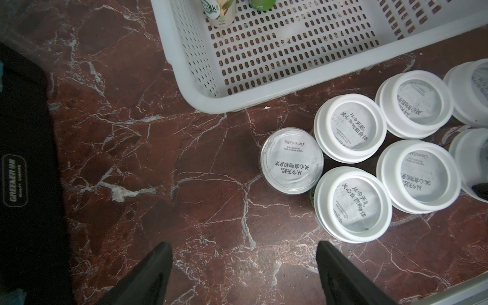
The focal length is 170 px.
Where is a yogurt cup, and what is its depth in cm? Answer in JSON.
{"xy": [414, 96], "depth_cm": 19.5}
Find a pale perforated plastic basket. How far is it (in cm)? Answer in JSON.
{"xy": [283, 49], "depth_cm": 27.5}
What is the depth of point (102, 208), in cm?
24.8
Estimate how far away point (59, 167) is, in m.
0.258
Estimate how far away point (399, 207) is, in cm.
17.6
